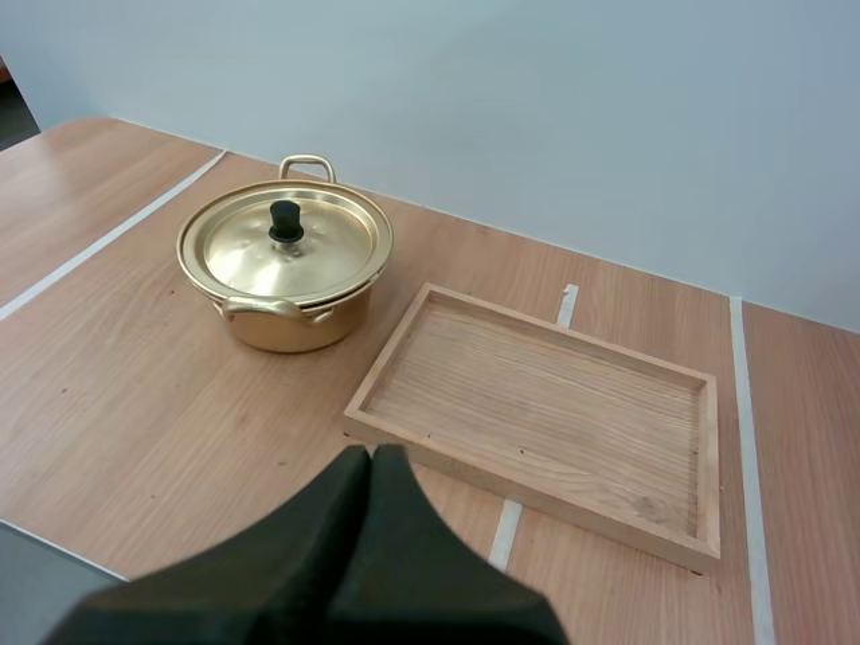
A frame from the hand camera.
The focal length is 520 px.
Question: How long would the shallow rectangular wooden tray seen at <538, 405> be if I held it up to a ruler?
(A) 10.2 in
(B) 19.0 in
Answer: (A)

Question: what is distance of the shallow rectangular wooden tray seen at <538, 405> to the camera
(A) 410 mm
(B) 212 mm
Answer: (A)

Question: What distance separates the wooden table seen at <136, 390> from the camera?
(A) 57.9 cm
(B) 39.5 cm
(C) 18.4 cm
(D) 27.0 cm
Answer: (B)

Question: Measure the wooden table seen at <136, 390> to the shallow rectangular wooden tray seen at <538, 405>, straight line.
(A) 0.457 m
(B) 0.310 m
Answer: (B)

